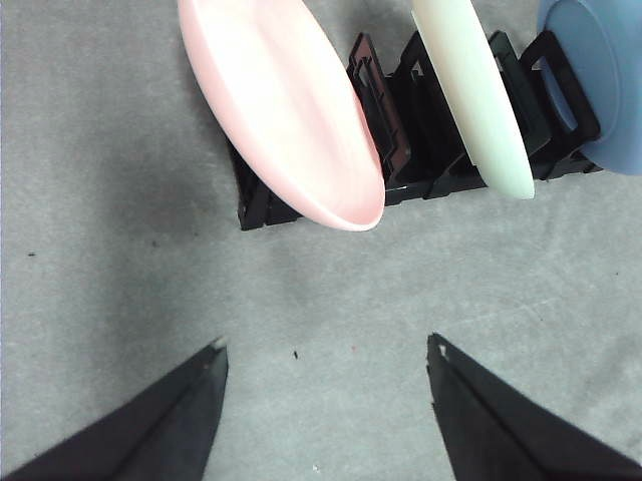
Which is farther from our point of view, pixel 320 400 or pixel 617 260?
pixel 617 260

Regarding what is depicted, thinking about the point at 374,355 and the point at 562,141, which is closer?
the point at 374,355

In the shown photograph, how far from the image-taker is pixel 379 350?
1.110 feet

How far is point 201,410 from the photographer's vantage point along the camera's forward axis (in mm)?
102

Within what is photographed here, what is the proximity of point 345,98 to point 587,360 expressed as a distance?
29.7 centimetres

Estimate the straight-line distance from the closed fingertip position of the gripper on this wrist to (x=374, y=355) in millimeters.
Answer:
222

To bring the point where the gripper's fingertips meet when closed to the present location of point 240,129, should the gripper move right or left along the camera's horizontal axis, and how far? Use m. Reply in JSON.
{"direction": "left", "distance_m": 0.040}

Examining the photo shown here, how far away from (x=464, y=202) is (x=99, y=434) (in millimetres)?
373

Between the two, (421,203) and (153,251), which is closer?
(153,251)

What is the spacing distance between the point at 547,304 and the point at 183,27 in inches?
13.89

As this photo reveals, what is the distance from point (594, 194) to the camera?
0.459 meters

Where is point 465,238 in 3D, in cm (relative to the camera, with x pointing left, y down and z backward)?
(-11.9, -0.2, -39.5)

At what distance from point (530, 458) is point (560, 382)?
0.351 m

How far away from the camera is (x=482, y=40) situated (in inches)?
9.70

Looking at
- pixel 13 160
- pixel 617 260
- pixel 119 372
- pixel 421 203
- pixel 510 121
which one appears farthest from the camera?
pixel 617 260

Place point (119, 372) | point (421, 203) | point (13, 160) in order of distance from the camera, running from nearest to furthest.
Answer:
point (119, 372)
point (13, 160)
point (421, 203)

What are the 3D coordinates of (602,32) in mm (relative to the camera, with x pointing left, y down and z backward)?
(-197, -150, -328)

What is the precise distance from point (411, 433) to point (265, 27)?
29.3 centimetres

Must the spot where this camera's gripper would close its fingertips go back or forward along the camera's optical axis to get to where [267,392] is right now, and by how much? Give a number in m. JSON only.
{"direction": "forward", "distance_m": 0.182}

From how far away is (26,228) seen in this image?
0.295 meters

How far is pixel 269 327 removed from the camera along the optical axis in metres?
0.320

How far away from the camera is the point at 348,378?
0.325 metres

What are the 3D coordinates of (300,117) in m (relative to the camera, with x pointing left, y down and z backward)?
(0.018, -0.078, -0.288)

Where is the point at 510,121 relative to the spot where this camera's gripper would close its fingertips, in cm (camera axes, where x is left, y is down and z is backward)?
(-10.2, -9.8, -13.7)

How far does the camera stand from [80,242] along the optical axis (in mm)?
302

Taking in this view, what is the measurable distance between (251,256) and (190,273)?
1.75 inches

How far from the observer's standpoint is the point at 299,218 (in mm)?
356
